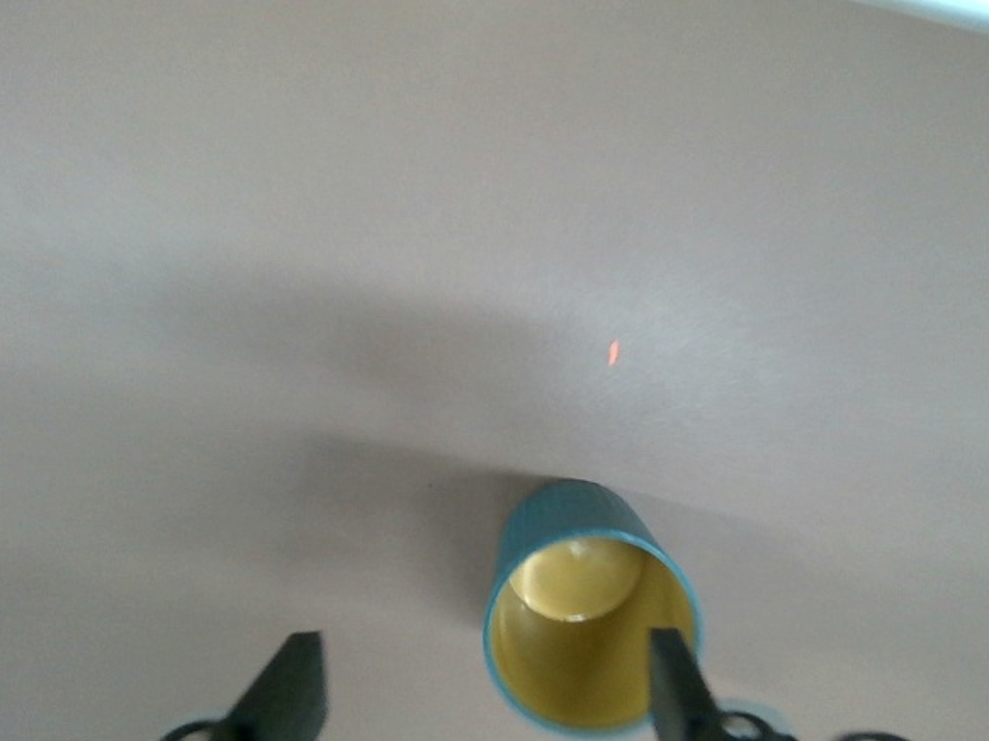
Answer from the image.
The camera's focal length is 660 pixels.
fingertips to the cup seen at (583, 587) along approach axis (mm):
159
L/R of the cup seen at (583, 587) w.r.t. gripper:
right
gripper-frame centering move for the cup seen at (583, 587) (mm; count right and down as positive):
[39, 47]
